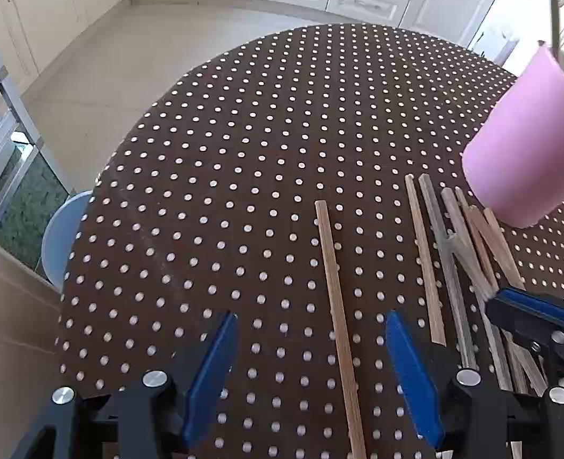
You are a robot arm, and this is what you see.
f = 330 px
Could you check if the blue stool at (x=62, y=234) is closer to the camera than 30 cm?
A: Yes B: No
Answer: B
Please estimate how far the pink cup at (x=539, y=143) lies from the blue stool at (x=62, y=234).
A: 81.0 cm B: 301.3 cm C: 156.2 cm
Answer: A
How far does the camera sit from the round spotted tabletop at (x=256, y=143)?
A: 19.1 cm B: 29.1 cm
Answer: A
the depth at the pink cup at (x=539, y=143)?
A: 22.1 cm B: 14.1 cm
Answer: B
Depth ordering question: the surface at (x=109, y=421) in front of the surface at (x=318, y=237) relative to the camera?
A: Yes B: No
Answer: A
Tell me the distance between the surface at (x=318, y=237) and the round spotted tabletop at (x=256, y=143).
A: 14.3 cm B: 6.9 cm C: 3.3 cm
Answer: B
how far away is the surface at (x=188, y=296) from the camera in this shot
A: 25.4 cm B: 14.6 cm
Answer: B
